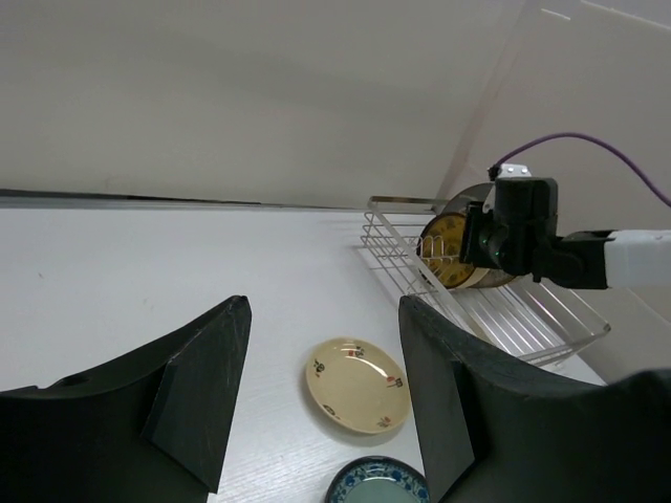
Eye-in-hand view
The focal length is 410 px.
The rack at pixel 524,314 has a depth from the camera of 853 mm.
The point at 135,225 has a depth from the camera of 671 mm.
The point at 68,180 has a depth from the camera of 674 mm.
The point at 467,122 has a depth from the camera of 1007 mm.
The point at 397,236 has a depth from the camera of 744 mm.
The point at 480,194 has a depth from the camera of 823 mm.
